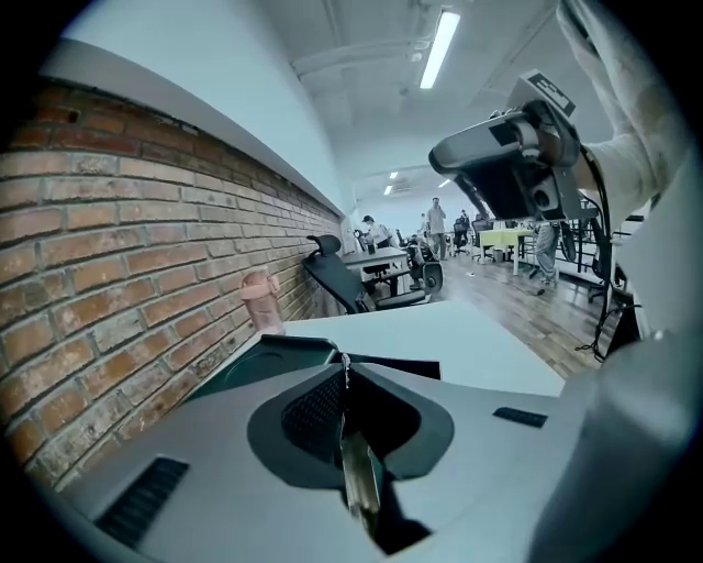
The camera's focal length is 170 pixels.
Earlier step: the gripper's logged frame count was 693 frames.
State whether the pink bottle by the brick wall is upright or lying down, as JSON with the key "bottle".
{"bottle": "upright"}
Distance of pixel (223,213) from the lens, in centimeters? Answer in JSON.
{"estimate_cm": 48.2}
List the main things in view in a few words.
Brick wall, pink bottle, white table, green tray, office chairs, people, gripper
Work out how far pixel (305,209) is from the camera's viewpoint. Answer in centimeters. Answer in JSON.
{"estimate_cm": 130.9}
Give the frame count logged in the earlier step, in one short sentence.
The logged frame count was 693 frames.
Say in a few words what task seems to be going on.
Handling an item at a table with a gripper
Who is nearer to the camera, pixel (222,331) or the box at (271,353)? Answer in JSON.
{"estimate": "box at (271,353)"}
